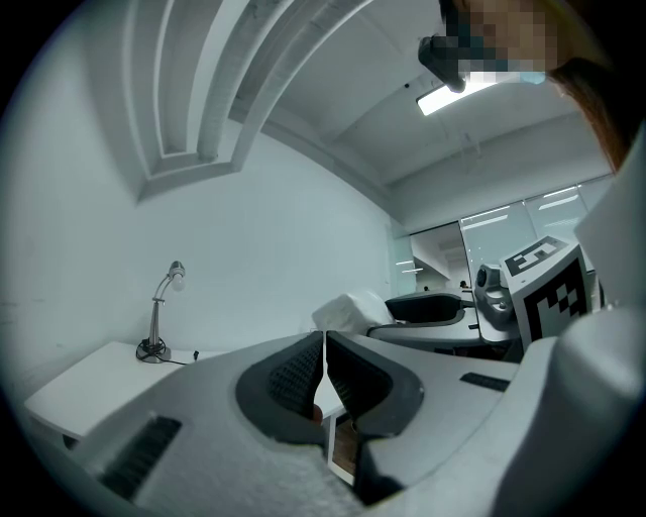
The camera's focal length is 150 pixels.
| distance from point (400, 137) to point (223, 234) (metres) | 2.51 |
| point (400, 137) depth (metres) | 1.73 |
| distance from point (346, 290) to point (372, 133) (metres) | 2.13 |
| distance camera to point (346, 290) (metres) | 1.23 |
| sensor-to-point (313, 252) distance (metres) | 1.07 |
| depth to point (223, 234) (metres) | 0.71 |
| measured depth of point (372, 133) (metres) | 1.74 |
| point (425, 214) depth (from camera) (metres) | 2.18 |
